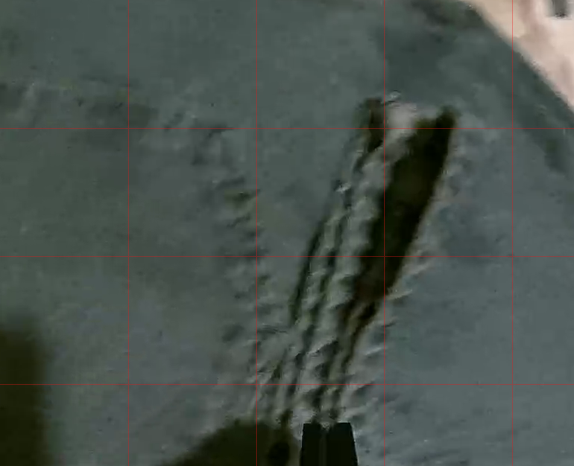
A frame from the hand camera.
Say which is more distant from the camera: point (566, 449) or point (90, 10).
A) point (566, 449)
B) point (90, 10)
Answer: A
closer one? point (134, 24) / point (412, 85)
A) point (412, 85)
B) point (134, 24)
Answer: B
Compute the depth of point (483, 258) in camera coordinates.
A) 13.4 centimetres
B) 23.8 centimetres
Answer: A
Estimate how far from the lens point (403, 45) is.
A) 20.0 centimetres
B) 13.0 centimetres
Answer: B
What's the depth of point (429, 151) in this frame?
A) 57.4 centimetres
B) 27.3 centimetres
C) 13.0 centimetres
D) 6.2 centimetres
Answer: C
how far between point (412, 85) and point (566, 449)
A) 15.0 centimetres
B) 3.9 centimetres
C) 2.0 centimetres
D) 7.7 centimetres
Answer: A
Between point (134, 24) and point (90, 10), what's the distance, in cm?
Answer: 1.3 centimetres
